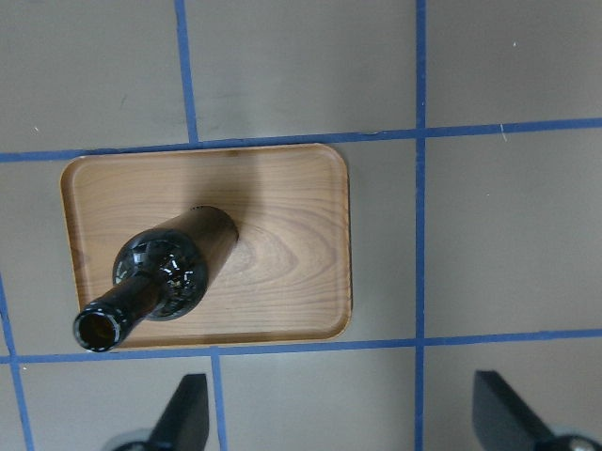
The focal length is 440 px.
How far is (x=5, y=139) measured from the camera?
0.47 m

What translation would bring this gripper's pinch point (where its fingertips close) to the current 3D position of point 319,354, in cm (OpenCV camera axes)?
(0.5, 9.6, 35.7)

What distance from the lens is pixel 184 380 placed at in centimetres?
14.3

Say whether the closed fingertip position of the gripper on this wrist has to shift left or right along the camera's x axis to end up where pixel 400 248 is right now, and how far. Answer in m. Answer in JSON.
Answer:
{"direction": "right", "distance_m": 0.095}

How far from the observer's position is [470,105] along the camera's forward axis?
1.506ft

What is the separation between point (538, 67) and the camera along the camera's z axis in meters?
0.45

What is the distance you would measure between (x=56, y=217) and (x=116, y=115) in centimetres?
13.5

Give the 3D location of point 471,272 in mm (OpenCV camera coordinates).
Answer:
(189, 54, 495)

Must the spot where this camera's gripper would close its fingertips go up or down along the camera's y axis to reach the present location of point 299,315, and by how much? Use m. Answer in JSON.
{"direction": "down", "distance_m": 0.047}

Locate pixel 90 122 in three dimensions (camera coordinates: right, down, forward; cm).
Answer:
(-23.0, -11.0, 46.7)

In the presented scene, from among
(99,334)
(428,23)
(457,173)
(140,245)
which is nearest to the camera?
(99,334)

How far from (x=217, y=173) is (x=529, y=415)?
0.41 meters

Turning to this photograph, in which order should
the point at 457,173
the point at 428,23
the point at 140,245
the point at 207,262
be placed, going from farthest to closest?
the point at 457,173, the point at 428,23, the point at 207,262, the point at 140,245

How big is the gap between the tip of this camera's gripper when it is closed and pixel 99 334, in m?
0.15

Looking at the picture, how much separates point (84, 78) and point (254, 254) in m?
0.26

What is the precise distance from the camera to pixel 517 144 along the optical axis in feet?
1.53

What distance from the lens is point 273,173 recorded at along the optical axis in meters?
0.47

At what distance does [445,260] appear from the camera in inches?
19.41

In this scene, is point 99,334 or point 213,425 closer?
point 99,334

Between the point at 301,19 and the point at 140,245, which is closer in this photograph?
the point at 140,245

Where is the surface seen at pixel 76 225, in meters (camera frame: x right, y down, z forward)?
(-0.256, 0.000, 0.486)

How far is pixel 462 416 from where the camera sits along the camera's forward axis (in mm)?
532

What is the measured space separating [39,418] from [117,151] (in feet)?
1.15

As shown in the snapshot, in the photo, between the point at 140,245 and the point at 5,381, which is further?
the point at 5,381

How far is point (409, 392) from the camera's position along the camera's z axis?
526 millimetres

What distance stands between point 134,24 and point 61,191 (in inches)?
7.62

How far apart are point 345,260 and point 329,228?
0.135 ft
